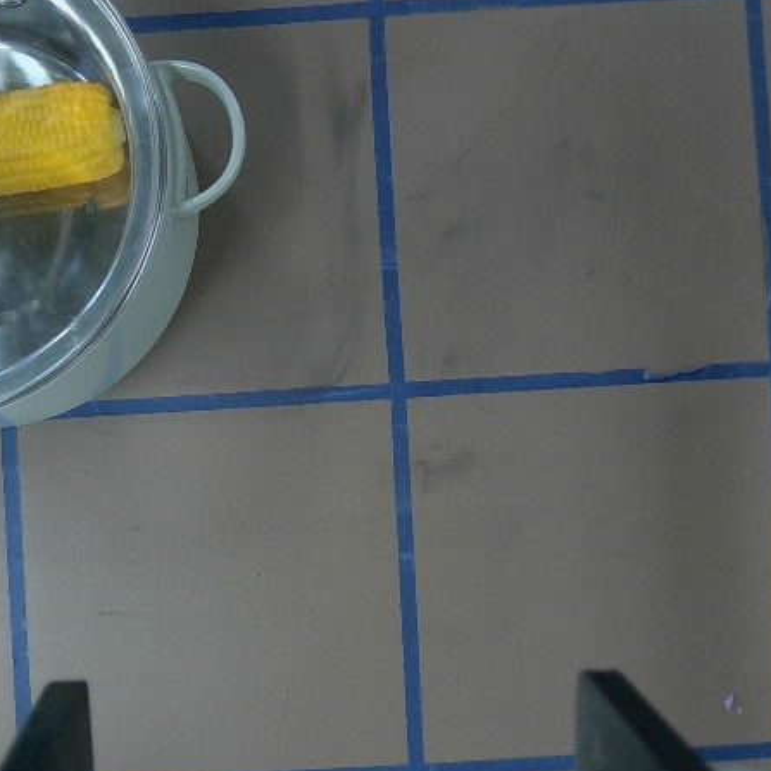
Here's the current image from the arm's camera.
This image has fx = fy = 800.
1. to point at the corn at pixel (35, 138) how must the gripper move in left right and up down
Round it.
Left 13 centimeters, up 16 centimeters.
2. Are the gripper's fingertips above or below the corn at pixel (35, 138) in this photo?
Below.
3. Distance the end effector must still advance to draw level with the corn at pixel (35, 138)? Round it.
Roughly 26 centimeters.
